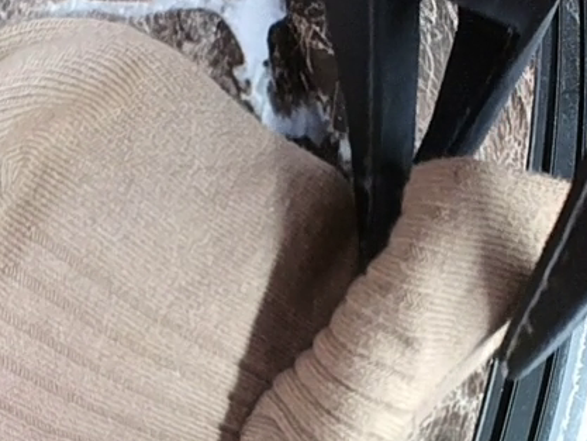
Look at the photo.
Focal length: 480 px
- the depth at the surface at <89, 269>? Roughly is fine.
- 8 centimeters
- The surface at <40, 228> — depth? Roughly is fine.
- 7 centimeters
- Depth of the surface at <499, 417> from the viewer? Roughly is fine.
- 15 centimeters
